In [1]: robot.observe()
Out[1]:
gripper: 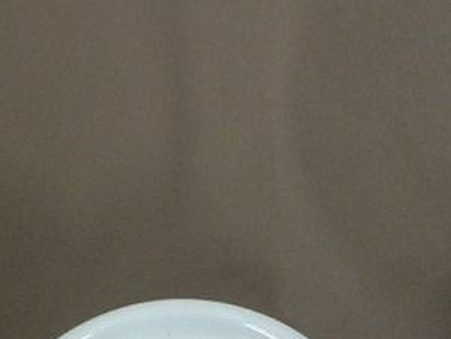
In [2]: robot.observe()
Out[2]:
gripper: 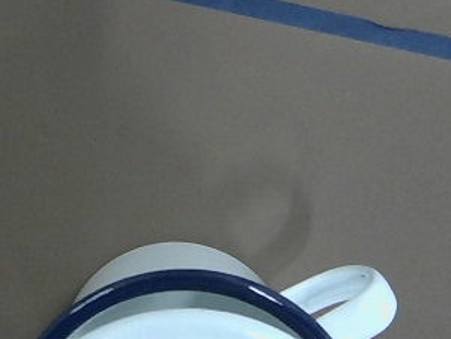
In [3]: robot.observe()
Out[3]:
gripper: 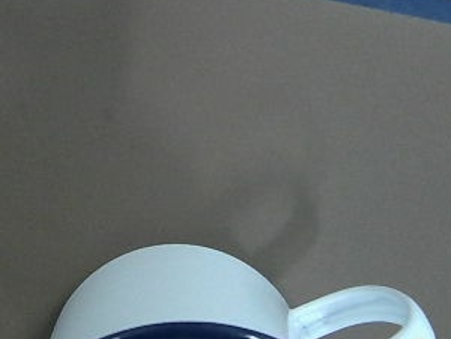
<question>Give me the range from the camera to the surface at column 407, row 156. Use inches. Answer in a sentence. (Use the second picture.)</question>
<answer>The distance between the lens and the surface at column 407, row 156 is 12.2in.</answer>
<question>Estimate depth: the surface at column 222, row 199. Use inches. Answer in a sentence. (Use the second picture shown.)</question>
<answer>The range from the camera to the surface at column 222, row 199 is 12.0in.</answer>
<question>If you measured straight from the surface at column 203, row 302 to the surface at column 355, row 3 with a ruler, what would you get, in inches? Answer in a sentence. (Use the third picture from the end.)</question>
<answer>The vector from the surface at column 203, row 302 to the surface at column 355, row 3 has a length of 3.5in.</answer>
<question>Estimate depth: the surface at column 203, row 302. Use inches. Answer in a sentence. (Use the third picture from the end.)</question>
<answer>Looking through the camera, the surface at column 203, row 302 is about 6.7in away.</answer>
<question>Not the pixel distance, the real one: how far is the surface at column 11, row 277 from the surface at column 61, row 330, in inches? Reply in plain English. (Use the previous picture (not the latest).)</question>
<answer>Straight-line distance, the surface at column 11, row 277 to the surface at column 61, row 330: 3.9in.</answer>
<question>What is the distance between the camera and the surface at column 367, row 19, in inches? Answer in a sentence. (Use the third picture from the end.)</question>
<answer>The surface at column 367, row 19 is at a depth of 7.5in.</answer>
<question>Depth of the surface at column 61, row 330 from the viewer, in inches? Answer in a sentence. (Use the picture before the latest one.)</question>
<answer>The surface at column 61, row 330 has a depth from the camera of 8.1in.</answer>
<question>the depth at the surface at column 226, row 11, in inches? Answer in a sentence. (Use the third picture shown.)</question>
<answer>Measured from the camera, the surface at column 226, row 11 is 10.7in away.</answer>
